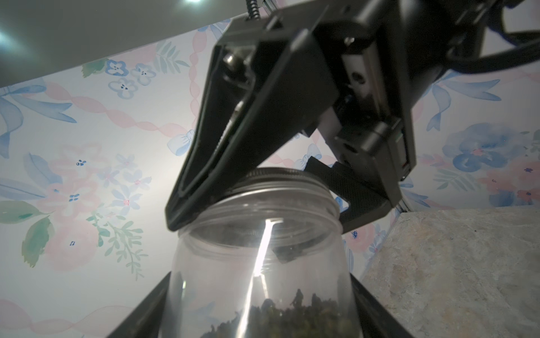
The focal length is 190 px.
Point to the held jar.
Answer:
[260, 263]

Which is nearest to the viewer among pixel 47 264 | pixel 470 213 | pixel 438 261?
pixel 47 264

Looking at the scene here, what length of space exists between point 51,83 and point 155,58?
0.794 ft

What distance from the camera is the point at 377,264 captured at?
1.984 ft

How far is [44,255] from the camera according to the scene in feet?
1.220

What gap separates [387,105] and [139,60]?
2.193 ft

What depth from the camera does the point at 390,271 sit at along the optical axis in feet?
1.811

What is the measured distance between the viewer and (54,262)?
0.374 m

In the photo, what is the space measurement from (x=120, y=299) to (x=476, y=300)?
2.403 ft

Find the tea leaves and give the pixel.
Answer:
[280, 318]

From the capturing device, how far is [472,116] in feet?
1.634

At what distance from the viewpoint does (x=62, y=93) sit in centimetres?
45.0

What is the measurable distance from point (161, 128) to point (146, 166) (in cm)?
10.5

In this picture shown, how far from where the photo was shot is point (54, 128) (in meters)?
0.428

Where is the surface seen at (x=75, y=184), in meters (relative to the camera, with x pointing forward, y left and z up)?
(0.418, 0.424, -0.025)

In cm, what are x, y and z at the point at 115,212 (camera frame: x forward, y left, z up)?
(43.4, 34.7, -8.6)

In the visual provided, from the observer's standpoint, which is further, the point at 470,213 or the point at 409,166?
the point at 470,213

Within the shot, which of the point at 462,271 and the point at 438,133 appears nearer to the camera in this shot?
the point at 462,271

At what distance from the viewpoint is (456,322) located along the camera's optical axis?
36.9 cm
